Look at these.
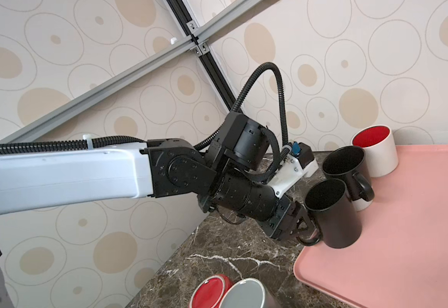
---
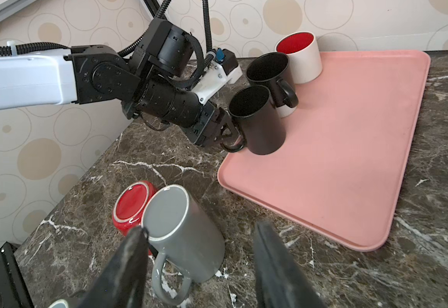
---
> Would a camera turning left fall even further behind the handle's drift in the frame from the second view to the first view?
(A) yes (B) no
A
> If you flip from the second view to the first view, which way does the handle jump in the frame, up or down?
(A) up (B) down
B
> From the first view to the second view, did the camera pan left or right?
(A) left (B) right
B
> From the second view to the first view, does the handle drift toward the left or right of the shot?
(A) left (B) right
B
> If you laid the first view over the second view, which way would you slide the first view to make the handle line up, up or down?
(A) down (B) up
B
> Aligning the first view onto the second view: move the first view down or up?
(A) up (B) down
A
